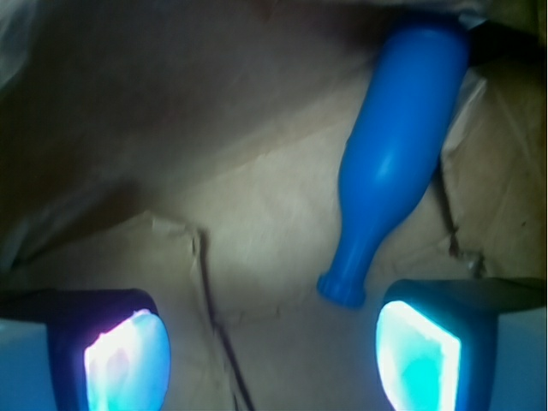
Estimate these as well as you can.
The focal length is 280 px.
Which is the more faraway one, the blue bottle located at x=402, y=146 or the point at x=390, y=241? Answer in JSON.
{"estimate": "point at x=390, y=241"}
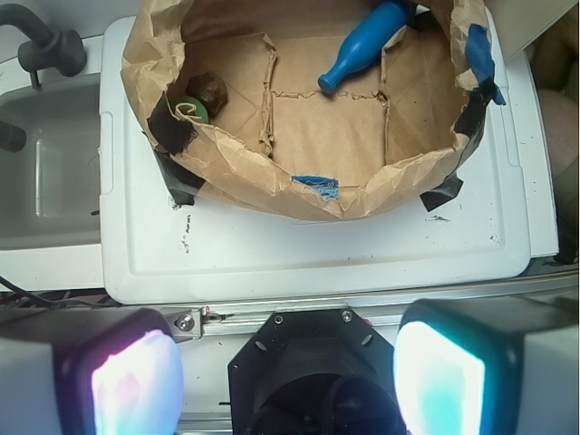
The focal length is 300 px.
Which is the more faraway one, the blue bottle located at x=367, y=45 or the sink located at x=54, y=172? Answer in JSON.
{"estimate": "sink"}
